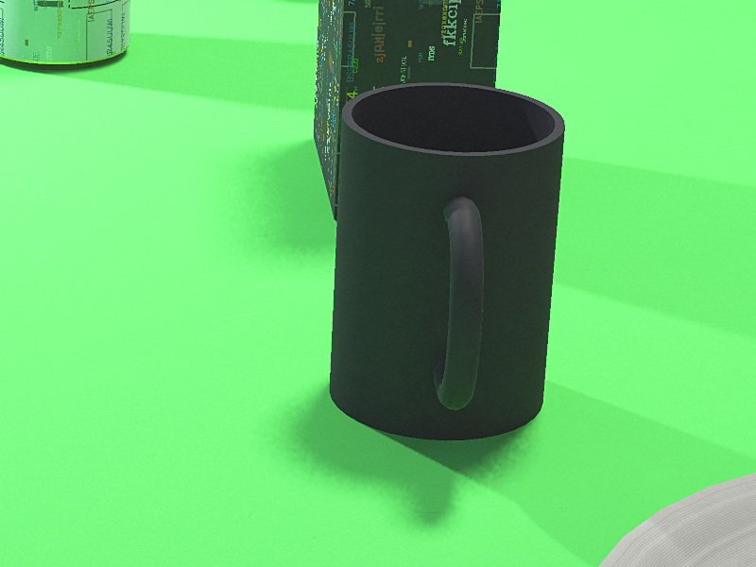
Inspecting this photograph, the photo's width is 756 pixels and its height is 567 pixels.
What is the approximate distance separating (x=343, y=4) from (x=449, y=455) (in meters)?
0.21

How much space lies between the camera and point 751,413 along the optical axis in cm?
84.1

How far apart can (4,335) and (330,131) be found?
0.594ft

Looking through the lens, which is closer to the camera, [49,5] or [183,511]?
[183,511]

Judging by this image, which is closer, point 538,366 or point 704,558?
point 704,558

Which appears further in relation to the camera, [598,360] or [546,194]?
[598,360]

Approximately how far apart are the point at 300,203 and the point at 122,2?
186 mm

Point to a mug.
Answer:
(444, 259)

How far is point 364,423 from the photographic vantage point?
32.24 inches

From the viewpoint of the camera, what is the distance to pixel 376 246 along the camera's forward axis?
2.608ft

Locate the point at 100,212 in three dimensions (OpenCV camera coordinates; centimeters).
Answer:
(-10.4, -2.7, 97.7)

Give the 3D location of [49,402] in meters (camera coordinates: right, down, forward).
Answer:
(-0.103, 0.037, 0.823)

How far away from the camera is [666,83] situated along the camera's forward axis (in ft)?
3.79

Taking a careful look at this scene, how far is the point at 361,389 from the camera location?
816mm

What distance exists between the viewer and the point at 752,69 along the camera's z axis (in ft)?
3.87

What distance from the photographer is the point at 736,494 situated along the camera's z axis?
737 millimetres

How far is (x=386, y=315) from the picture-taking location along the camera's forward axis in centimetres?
80.0

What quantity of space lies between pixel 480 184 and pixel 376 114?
0.206 ft
